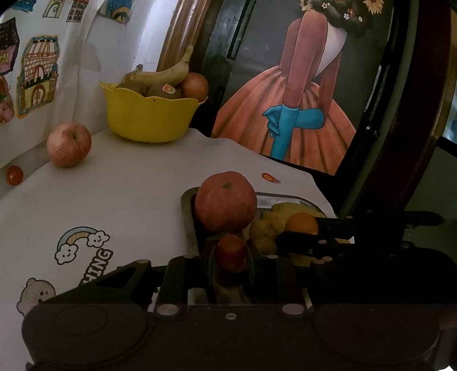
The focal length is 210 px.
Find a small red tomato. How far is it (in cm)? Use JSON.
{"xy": [230, 249], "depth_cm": 14.7}
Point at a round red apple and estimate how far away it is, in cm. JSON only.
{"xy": [68, 143], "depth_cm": 20.9}
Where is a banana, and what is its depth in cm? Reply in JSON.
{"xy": [176, 74], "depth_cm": 32.1}
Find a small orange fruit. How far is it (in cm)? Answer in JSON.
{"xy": [300, 222], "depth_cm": 18.4}
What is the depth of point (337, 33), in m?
0.570
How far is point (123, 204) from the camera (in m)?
0.219
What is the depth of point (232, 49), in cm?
59.7
